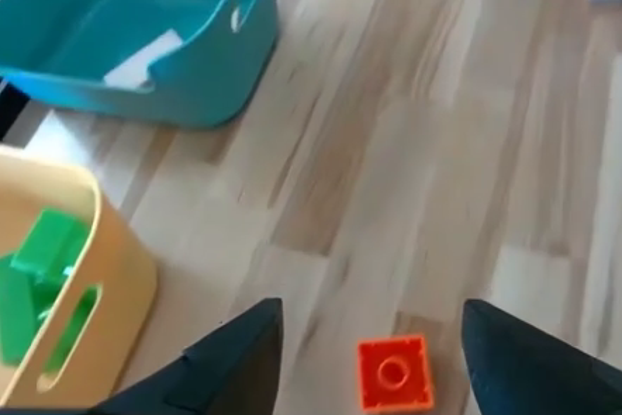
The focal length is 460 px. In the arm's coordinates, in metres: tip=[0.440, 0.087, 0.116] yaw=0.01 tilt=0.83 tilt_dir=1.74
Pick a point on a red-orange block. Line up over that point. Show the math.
Red-orange block: at (393, 373)
Going straight down, the gripper lands at: (405, 392)
Gap right in the image ≈ -0.006 m
Gap up in the image ≈ 0.009 m
Image right, in the arm's axes = (cos(yaw), sin(yaw)) = (cos(0.01), sin(0.01)) = (1.000, 0.010)
Image up, in the arm's axes = (-sin(yaw), cos(yaw)) = (-0.010, 1.000)
Move = gap right · image right + gap up · image up = -0.006 · (1.000, 0.010) + 0.009 · (-0.010, 1.000) = (-0.006, 0.009) m
New position = tip + move = (0.440, 0.087) + (-0.006, 0.009) = (0.434, 0.096) m
Length of the move = √((-0.006)² + 0.009²) = 0.011 m
Lined up to begin with (within 0.02 m)? 0.011 < 0.02, so yes
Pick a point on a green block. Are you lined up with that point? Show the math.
Green block: at (33, 280)
Going straight down, the gripper lands at: (405, 392)
Gap right in the image ≈ -0.195 m
Gap up in the image ≈ 0.062 m
Image right, in the arm's axes = (cos(yaw), sin(yaw)) = (cos(0.01), sin(0.01)) = (1.000, 0.010)
Image up, in the arm's axes = (-sin(yaw), cos(yaw)) = (-0.010, 1.000)
Move = gap right · image right + gap up · image up = -0.195 · (1.000, 0.010) + 0.062 · (-0.010, 1.000) = (-0.196, 0.060) m
New position = tip + move = (0.440, 0.087) + (-0.196, 0.060) = (0.244, 0.147) m
Length of the move = √((-0.196)² + 0.060²) = 0.205 m
Lined up (within 0.02 m)? 0.205 ≥ 0.02, so no
